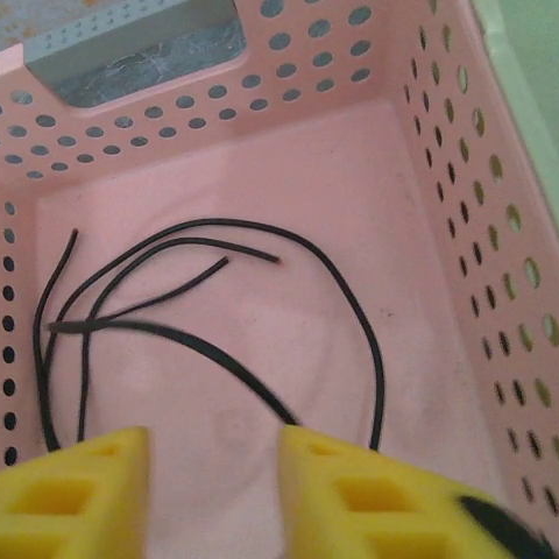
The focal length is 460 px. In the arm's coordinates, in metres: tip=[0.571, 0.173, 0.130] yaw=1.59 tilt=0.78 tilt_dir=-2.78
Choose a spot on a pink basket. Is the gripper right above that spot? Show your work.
Pink basket: at (397, 165)
Where the gripper would land: (295, 424)
Error right in the image ≈ 0.051 m
Error up in the image ≈ 0.108 m
Image right, in the arm's axes = (cos(yaw), sin(yaw)) = (cos(1.59), sin(1.59)) = (-0.019, 1.000)
Image up, in the arm's axes = (-sin(yaw), cos(yaw)) = (-1.000, -0.019)
Move = error right × image right + error up × image up = 0.051 × (-0.019, 1.000) + 0.108 × (-1.000, -0.019) = (-0.109, 0.049) m
Goal = tip + move = (0.571, 0.173) + (-0.109, 0.049) = (0.462, 0.222) m
Length of the move = √((-0.109)² + 0.049²) = 0.120 m
Lined up (within 0.02 m)? 0.120 ≥ 0.02, so no
